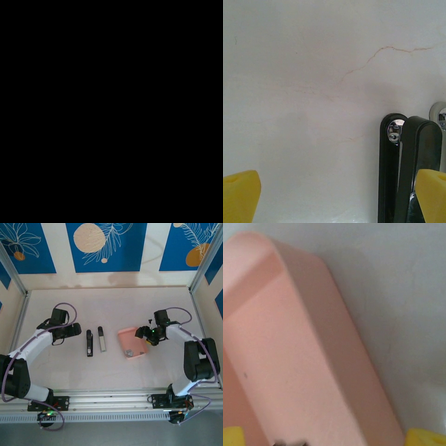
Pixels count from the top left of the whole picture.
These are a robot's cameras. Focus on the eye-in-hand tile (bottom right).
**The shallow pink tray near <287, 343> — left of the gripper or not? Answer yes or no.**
Yes

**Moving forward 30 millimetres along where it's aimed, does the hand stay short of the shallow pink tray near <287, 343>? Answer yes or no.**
Yes

